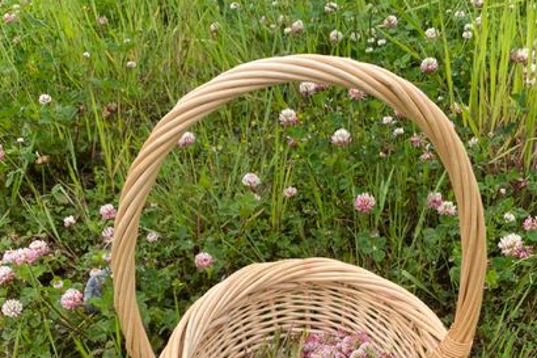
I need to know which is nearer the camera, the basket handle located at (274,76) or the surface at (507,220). The basket handle located at (274,76)
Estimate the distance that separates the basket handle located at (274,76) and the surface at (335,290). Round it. 29 centimetres
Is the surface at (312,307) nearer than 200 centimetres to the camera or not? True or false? True
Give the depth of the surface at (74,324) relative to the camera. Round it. 81 centimetres
